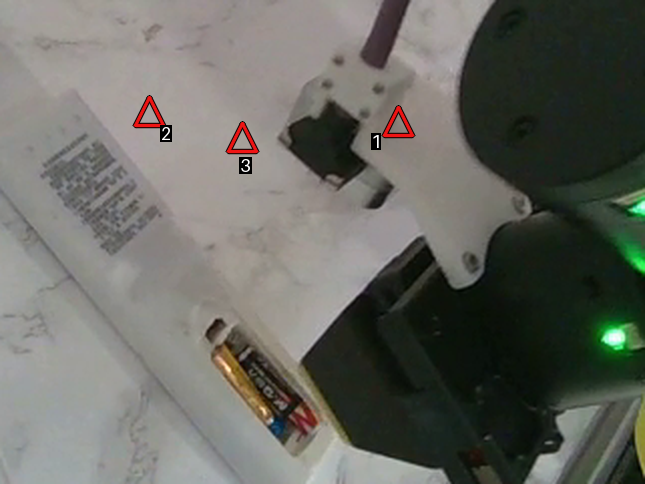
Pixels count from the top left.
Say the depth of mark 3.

378 millimetres

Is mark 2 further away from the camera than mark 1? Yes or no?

Yes

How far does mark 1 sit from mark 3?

163 millimetres

